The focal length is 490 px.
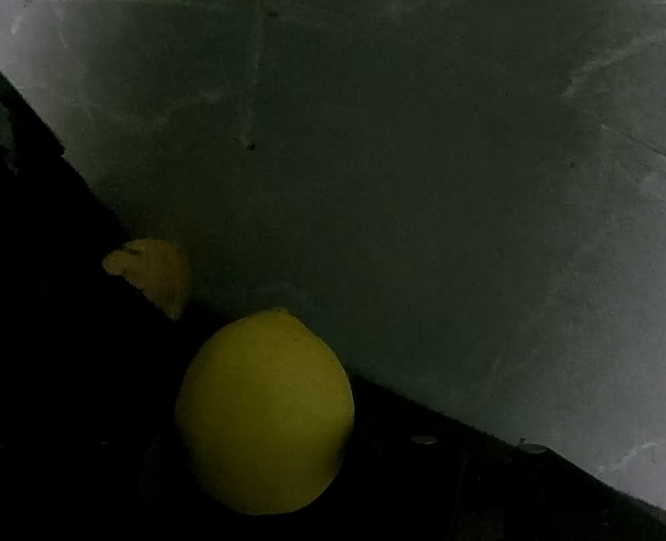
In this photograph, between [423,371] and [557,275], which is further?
[423,371]

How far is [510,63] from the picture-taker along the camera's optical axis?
0.151 meters

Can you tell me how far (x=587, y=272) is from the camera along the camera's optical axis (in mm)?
172

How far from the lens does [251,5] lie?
0.564ft

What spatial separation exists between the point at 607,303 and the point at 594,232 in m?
0.029

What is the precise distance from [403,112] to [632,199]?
0.288 feet

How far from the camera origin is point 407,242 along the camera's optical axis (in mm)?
195

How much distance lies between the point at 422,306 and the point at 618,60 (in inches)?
4.84

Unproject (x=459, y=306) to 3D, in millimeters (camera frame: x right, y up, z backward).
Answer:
(51, -14, -198)

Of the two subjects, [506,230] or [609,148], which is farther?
[506,230]

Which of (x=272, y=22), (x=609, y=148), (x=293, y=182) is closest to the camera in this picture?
(x=609, y=148)

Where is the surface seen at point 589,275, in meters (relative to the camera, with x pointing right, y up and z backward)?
(0.097, -0.001, -0.172)

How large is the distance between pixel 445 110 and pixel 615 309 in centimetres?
9.9

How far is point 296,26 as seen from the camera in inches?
6.72

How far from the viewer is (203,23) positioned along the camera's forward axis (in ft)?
0.595

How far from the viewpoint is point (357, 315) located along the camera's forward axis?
21.9cm

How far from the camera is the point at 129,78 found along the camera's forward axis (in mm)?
205

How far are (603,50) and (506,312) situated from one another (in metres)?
0.105

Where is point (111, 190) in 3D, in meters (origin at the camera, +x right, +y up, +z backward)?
(-0.112, 0.042, -0.239)

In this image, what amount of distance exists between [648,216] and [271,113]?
5.80 inches

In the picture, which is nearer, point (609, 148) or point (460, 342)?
point (609, 148)

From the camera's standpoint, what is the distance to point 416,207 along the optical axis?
0.187 meters

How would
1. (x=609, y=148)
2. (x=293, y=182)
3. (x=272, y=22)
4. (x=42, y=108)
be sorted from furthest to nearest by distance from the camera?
(x=42, y=108)
(x=293, y=182)
(x=272, y=22)
(x=609, y=148)
